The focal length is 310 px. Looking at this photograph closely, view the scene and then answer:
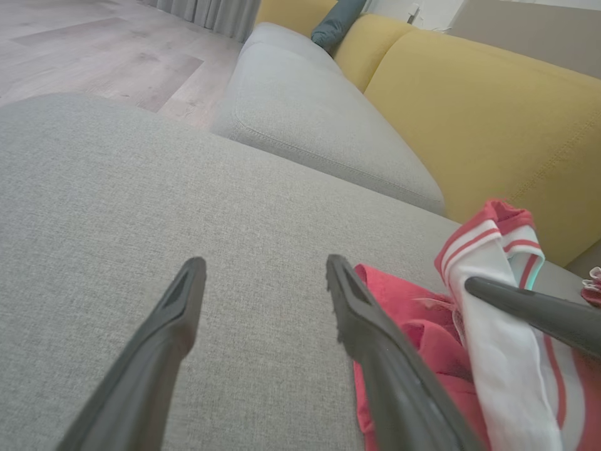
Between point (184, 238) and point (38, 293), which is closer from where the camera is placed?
point (38, 293)

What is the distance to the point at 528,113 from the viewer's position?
70.4 centimetres

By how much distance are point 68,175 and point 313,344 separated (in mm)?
237

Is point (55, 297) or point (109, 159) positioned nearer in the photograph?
point (55, 297)

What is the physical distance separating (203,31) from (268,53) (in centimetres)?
239.1

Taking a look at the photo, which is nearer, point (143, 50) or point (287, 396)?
point (287, 396)

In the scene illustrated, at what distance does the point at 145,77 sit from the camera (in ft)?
4.749

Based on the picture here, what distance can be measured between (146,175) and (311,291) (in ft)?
0.601

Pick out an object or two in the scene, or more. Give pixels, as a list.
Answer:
- garment [395, 301]

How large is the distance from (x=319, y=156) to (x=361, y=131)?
196mm

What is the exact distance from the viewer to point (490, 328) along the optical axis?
0.177m

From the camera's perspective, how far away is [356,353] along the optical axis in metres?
0.082

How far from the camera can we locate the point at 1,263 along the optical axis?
15.7 cm

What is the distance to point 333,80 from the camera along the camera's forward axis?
1258 mm

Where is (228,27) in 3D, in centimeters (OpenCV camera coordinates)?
(-76.2, -211.3, 323.8)

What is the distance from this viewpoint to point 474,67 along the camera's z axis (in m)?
0.915

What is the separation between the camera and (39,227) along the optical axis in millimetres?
185

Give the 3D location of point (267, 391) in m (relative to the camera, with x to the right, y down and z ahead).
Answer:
(-0.019, 0.098, 0.174)
